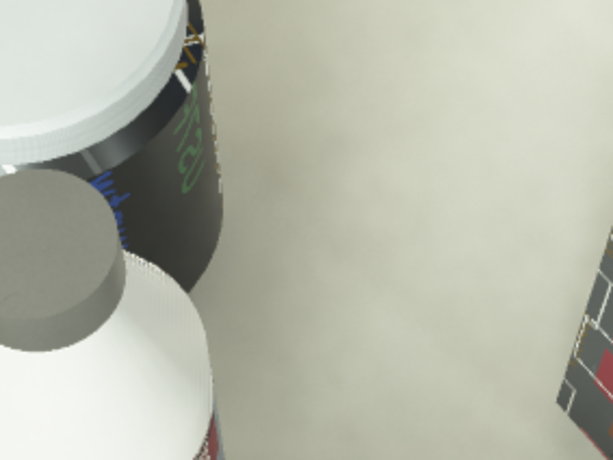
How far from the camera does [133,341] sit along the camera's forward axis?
0.959 ft

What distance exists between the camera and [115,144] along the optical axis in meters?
0.37

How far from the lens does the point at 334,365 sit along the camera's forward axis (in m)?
0.44

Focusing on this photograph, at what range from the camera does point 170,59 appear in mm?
371

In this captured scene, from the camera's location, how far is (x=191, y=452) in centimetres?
32.1
